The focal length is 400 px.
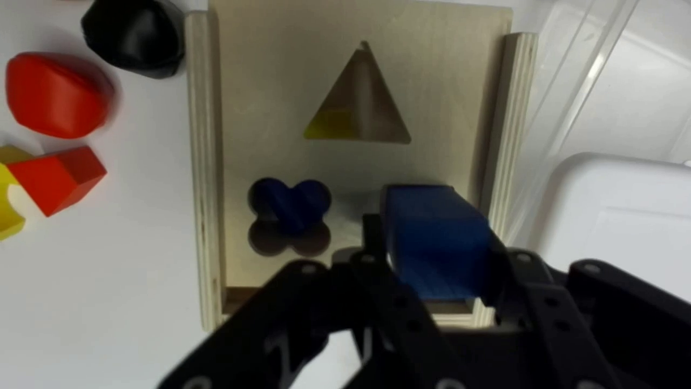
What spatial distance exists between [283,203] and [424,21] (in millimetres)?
100

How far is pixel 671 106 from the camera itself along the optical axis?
327 mm

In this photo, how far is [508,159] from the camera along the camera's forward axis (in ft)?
0.598

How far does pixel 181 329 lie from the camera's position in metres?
0.346

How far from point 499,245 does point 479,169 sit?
6.1 centimetres

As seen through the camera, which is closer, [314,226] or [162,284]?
[314,226]

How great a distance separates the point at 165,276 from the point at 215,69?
0.228m

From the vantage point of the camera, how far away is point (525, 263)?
123 millimetres

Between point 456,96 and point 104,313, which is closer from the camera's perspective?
point 456,96

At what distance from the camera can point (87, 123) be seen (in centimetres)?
25.8

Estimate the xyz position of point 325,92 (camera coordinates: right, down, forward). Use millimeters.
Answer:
(-10, -45, 174)

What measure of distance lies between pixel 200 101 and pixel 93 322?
27.7 centimetres

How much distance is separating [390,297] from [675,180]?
0.618 ft

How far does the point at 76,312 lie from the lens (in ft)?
1.089

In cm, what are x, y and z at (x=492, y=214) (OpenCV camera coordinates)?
(6.9, 0.9, 19.0)

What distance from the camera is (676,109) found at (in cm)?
32.9

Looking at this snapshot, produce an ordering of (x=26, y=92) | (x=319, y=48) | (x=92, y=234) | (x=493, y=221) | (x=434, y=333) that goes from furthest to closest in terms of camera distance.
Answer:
(x=92, y=234)
(x=26, y=92)
(x=493, y=221)
(x=319, y=48)
(x=434, y=333)

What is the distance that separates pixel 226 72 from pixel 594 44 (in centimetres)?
28.5

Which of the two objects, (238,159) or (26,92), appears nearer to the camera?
(238,159)

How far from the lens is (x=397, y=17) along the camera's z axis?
0.165m

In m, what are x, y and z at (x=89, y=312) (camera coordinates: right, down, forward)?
(-0.218, 0.098, 0.333)

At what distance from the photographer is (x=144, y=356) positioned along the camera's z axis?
0.351 meters

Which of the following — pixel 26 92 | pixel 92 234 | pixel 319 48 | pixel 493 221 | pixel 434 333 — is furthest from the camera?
pixel 92 234
